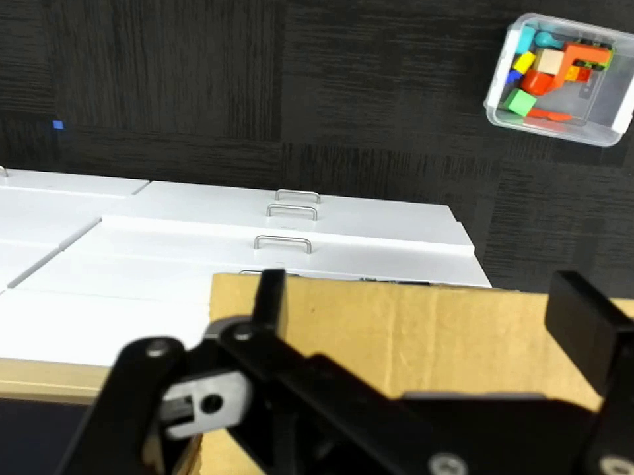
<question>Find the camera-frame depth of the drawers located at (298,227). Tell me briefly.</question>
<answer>Looks like 1.0 m.</answer>
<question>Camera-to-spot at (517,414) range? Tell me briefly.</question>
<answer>Its depth is about 0.1 m.</answer>
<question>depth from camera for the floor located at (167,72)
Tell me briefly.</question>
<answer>It's roughly 1.3 m from the lens.</answer>
